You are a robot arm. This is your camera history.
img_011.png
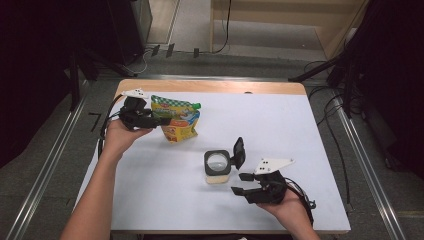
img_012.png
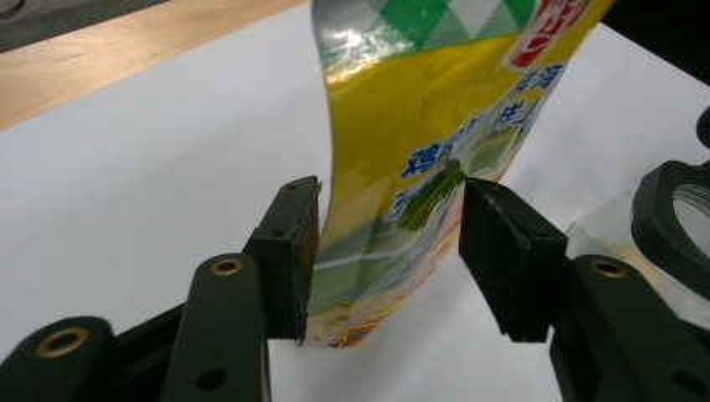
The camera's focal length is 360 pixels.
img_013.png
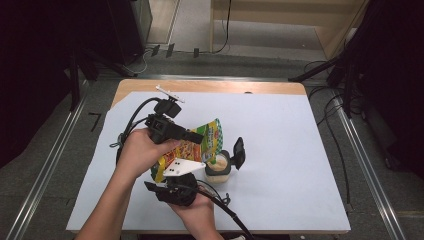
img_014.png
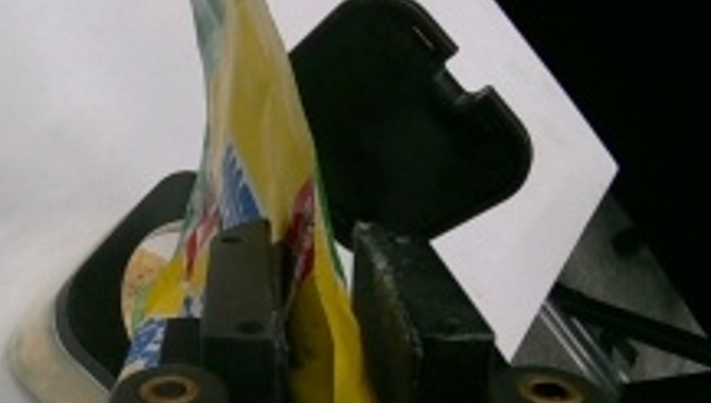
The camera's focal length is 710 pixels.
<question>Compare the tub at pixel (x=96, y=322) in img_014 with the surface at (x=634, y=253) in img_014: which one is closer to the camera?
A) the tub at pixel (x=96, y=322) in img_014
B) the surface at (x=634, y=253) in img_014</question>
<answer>A</answer>
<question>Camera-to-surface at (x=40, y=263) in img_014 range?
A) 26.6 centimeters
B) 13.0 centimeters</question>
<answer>A</answer>
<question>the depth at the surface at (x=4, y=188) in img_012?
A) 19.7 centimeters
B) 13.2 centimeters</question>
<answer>A</answer>
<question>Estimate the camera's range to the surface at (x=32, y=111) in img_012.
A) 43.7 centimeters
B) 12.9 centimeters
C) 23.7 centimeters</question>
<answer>C</answer>
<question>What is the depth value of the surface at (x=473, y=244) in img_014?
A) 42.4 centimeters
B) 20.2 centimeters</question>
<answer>A</answer>
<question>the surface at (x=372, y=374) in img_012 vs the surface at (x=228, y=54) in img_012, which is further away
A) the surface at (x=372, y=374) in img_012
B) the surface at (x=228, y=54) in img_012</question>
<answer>B</answer>
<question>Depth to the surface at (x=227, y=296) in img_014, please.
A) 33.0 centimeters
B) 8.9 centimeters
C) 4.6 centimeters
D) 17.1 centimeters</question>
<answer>B</answer>
